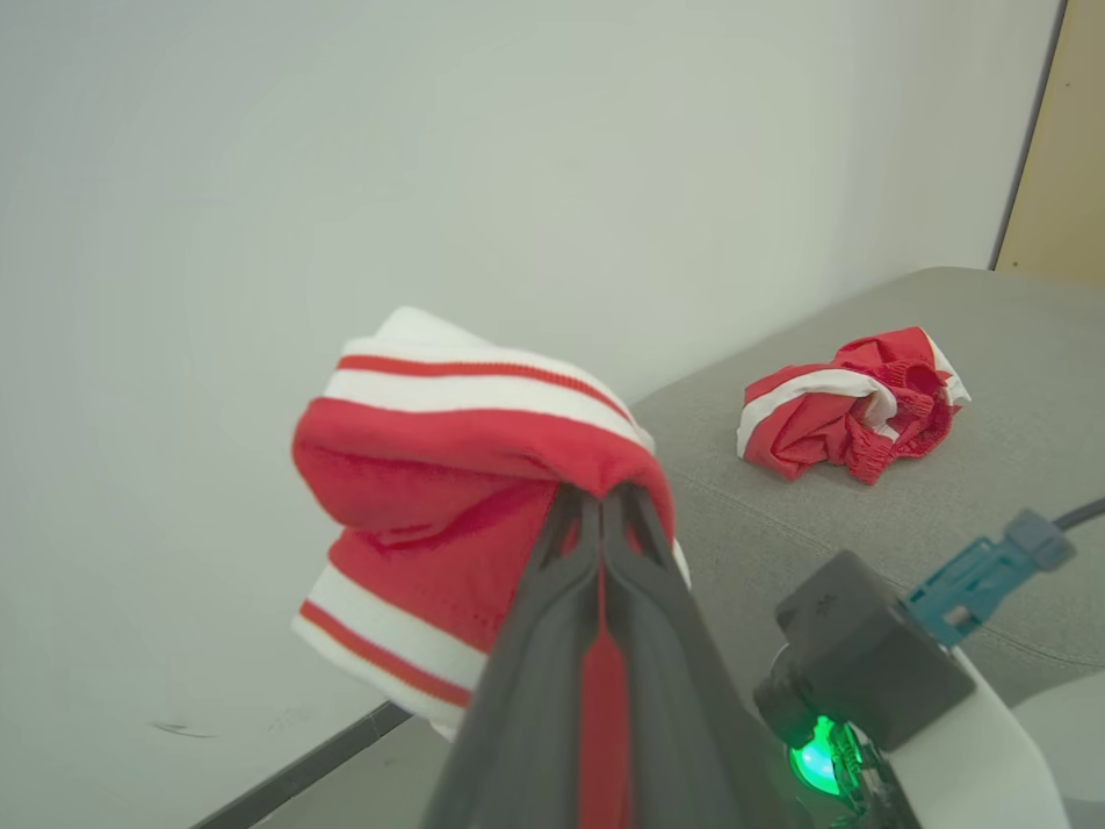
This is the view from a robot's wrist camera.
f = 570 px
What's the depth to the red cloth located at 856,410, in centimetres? 49 centimetres
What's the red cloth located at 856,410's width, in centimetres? 11 centimetres
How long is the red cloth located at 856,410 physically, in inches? 8 inches
